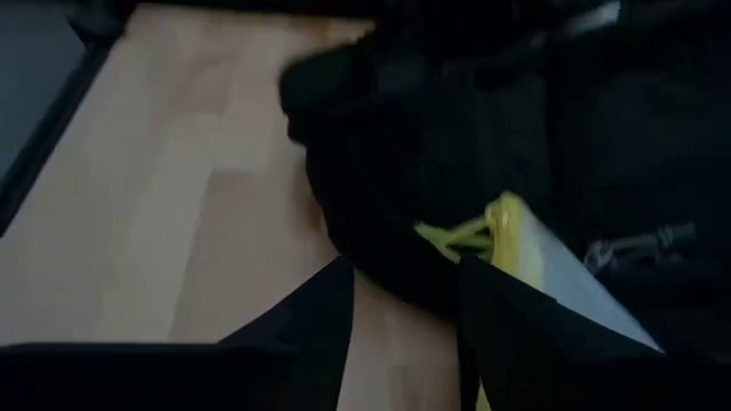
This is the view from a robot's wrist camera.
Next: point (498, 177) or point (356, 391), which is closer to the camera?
point (498, 177)

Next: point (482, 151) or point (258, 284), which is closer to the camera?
point (482, 151)

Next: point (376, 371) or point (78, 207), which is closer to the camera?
point (376, 371)

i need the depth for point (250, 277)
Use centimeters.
24.2 cm

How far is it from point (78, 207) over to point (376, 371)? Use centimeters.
23.2 cm

